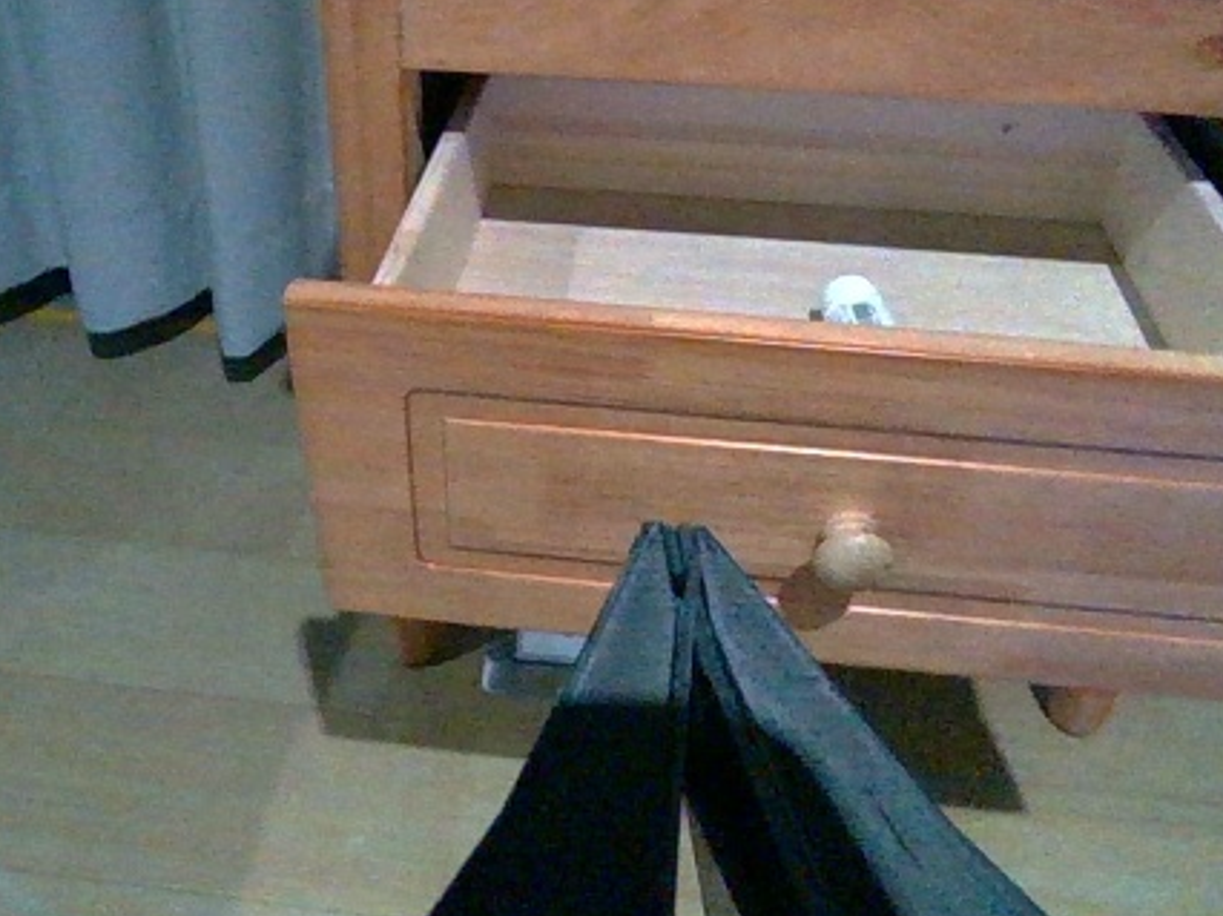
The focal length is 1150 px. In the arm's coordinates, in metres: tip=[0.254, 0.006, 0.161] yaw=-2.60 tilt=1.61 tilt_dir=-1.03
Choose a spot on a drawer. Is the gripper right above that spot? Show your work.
Drawer: at (1109, 452)
Going straight down, the gripper lands: below the image
Error right in the image ≈ 0.165 m
Error up in the image ≈ 0.212 m
Image right, in the arm's axes = (cos(yaw), sin(yaw)) = (cos(-2.60), sin(-2.60)) = (-0.857, -0.516)
Image up, in the arm's axes = (-sin(yaw), cos(yaw)) = (0.516, -0.857)
Move = error right × image right + error up × image up = 0.165 × (-0.857, -0.516) + 0.212 × (0.516, -0.857) = (-0.032, -0.267) m
New position = tip + move = (0.254, 0.006) + (-0.032, -0.267) = (0.222, -0.261) m
Length of the move = √((-0.032)² + (-0.267)²) = 0.269 m
Lined up (within 0.02 m)? 0.269 ≥ 0.02, so no
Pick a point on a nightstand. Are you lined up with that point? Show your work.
Nightstand: at (871, 21)
Going straight down, the gripper lands: below the image
Error right in the image ≈ 0.119 m
Error up in the image ≈ 0.385 m
Image right, in the arm's axes = (cos(yaw), sin(yaw)) = (cos(-2.60), sin(-2.60)) = (-0.857, -0.516)
Image up, in the arm's axes = (-sin(yaw), cos(yaw)) = (0.516, -0.857)
Move = error right × image right + error up × image up = 0.119 × (-0.857, -0.516) + 0.385 × (0.516, -0.857) = (0.097, -0.391) m
New position = tip + move = (0.254, 0.006) + (0.097, -0.391) = (0.351, -0.385) m
Length of the move = √(0.097² + (-0.391)²) = 0.403 m
Lined up (within 0.02 m)? 0.403 ≥ 0.02, so no
